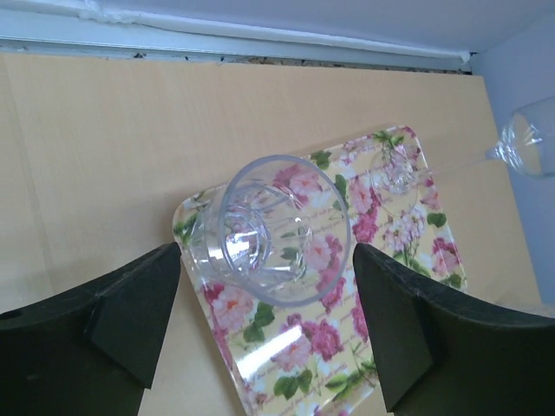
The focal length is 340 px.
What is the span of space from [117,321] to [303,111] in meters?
0.270

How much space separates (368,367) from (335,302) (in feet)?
0.238

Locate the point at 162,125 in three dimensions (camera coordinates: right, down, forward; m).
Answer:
(-0.087, -0.065, 0.250)

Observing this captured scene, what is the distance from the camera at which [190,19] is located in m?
0.279

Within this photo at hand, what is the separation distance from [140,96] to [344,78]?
8.37 inches

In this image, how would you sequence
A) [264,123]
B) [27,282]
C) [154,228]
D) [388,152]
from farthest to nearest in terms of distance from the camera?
[388,152] > [264,123] > [154,228] > [27,282]

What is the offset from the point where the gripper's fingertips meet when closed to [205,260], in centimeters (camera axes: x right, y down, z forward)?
(-4.9, 1.8, 9.7)

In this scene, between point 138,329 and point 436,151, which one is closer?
point 138,329

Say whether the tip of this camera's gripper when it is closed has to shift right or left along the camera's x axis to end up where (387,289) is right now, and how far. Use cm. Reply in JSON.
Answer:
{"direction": "right", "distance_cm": 4.0}

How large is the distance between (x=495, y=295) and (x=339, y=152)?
1.032 ft

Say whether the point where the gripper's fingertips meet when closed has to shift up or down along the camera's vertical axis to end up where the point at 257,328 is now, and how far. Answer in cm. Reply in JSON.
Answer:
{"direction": "down", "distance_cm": 7.3}

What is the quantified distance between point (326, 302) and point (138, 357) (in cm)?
21.3

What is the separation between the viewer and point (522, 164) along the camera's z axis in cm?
26.5

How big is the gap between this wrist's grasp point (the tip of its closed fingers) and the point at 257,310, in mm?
131

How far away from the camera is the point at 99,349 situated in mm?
86

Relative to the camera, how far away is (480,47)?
0.520m

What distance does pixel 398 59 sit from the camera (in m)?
0.441

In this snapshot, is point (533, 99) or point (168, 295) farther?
point (533, 99)

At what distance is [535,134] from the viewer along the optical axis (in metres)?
0.262

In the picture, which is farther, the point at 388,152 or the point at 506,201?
the point at 506,201

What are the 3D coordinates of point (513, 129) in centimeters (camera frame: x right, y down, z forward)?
(18.7, -6.7, 26.9)

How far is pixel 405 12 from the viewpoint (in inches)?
14.20

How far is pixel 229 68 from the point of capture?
286mm

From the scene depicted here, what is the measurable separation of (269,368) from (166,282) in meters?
0.163

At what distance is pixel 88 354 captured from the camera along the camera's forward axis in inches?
3.17

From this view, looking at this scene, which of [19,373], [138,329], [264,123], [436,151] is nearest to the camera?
[19,373]

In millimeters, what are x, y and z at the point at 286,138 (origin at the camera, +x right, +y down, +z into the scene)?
(6, -68, 307)
